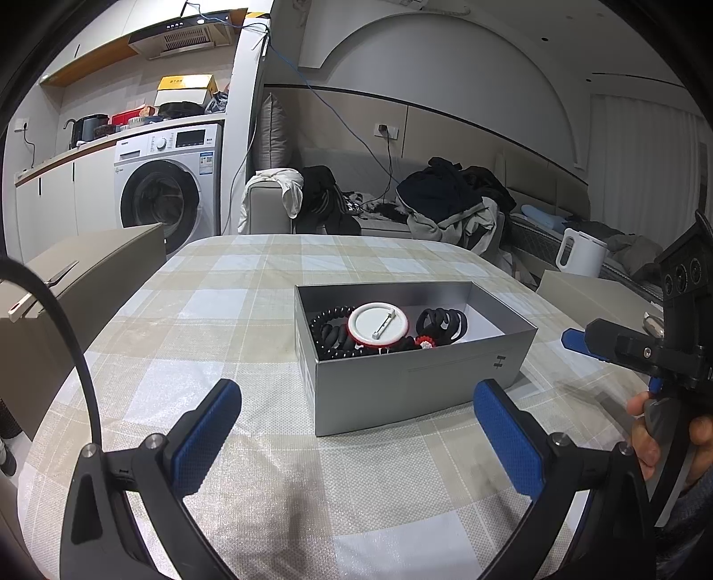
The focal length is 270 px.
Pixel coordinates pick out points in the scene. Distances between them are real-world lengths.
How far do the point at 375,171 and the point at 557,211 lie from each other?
204.7cm

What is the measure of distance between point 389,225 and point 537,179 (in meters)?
1.909

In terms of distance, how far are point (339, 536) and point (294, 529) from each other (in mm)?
24

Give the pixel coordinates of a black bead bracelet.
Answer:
(328, 321)

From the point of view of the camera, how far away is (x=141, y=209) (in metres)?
1.003

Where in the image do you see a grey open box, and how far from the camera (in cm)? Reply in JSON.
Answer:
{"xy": [446, 384], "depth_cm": 17.5}

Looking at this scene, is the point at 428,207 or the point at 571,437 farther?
the point at 428,207

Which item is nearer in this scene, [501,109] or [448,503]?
[448,503]

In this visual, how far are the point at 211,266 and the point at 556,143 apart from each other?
3.299 meters

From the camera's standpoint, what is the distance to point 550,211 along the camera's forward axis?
2130 mm

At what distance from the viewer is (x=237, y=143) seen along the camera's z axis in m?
1.048

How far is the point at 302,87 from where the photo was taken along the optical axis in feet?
4.513

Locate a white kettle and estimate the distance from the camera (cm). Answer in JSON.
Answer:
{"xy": [579, 254], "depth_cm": 73.2}

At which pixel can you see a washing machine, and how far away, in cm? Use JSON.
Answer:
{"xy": [165, 192], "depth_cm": 103.6}

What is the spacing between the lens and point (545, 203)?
209.7 cm

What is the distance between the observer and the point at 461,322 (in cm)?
24.2

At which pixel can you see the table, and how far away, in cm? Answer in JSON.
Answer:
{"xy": [250, 295], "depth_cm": 32.9}

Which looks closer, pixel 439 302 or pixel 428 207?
pixel 439 302

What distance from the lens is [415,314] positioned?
0.859ft

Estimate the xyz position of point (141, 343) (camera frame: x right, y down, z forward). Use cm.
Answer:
(-21.6, 3.9, 21.1)

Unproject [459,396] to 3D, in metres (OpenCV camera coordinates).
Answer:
(0.079, 0.070, 0.191)

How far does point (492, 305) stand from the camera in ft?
0.797
